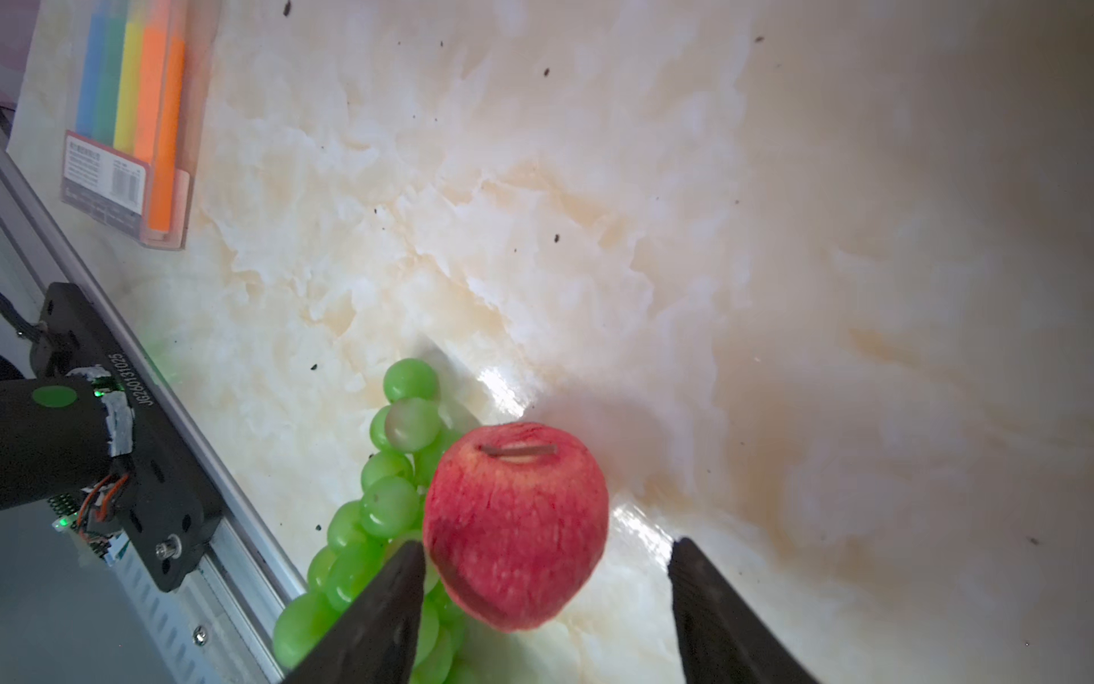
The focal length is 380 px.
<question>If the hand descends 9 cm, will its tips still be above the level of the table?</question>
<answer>No.</answer>
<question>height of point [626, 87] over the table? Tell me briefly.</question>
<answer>Its height is 0.0 cm.</answer>
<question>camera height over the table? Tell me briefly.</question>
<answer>The camera is at 13.0 cm.</answer>
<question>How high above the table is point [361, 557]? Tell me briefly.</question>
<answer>Its height is 4.3 cm.</answer>
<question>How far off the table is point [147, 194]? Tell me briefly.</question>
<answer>Its height is 1.7 cm.</answer>
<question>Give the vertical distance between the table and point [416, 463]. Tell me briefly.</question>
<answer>Its height is 2.0 cm.</answer>
